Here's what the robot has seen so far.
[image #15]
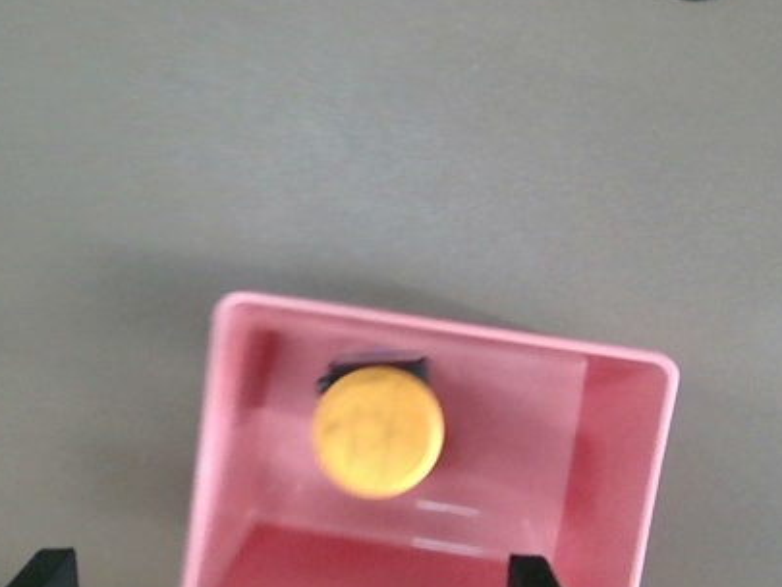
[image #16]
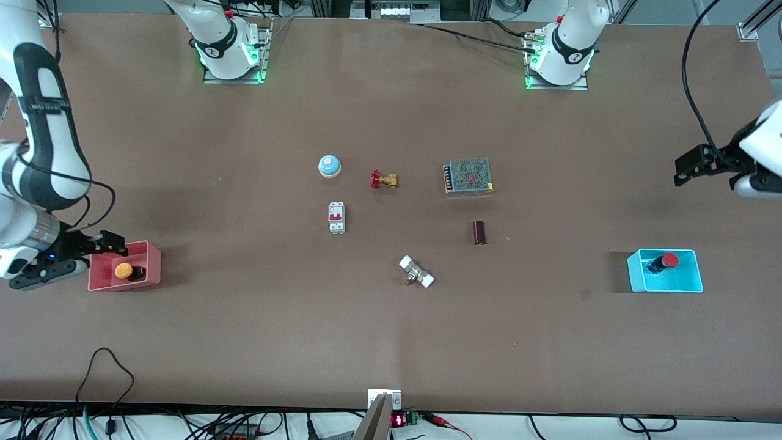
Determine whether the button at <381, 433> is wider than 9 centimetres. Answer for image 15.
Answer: no
